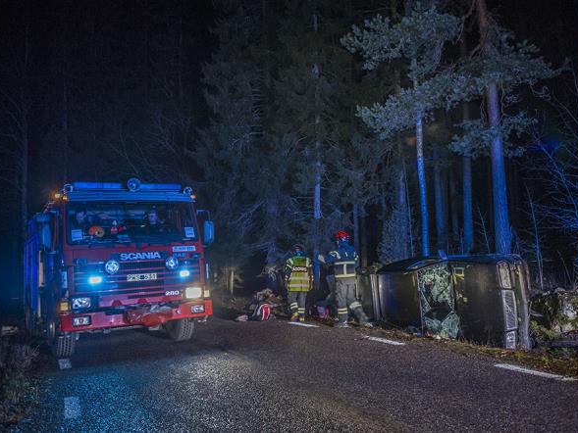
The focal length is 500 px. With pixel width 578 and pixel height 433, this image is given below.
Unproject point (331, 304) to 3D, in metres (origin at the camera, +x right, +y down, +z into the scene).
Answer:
(0.99, 2.06, 11.70)

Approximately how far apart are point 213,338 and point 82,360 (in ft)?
7.57

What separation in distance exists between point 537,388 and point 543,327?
186 inches

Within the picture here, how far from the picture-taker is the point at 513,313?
748 centimetres

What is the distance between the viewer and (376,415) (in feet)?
15.1

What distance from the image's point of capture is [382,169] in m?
19.5

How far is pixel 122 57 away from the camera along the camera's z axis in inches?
1110

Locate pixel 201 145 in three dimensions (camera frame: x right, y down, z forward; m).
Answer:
(-3.15, -2.57, 18.13)

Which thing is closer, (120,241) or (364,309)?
(120,241)

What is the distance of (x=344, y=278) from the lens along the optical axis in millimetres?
10034

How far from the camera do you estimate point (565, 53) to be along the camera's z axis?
17.8 meters

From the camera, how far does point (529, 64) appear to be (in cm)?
1155

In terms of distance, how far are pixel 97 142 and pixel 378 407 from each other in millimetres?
22736

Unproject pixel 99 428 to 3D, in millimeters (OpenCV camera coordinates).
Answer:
(-1776, 1994, 4744)

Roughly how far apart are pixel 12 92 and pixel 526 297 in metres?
27.8

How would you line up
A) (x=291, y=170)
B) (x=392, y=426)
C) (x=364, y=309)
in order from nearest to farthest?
(x=392, y=426), (x=364, y=309), (x=291, y=170)

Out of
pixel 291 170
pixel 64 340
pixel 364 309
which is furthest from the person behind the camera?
pixel 291 170

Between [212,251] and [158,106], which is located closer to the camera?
[212,251]

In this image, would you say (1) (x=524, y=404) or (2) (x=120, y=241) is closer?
(1) (x=524, y=404)

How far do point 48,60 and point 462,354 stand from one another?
28.6 meters

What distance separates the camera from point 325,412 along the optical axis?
15.6ft

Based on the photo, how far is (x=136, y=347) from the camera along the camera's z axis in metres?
8.96

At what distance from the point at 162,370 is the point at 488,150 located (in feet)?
35.3
